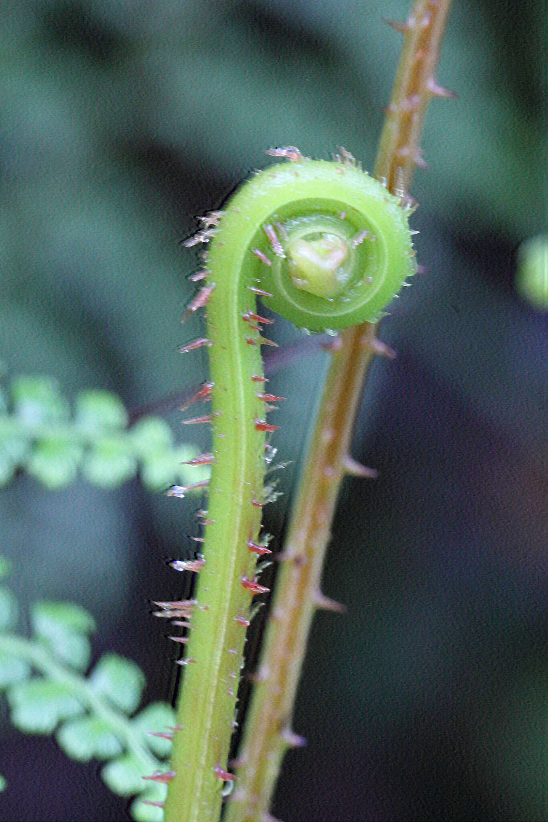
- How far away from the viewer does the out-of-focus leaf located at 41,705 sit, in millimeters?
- Around 150 millimeters
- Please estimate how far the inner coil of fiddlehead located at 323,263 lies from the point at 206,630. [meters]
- Around 0.035 meters
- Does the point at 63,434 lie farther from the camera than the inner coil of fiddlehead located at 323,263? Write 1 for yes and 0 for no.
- 1
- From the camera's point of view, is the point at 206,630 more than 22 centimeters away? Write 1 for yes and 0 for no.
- 0
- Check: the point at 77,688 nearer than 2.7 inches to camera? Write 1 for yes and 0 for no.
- 0
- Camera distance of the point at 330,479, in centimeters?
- Around 13.6 centimeters
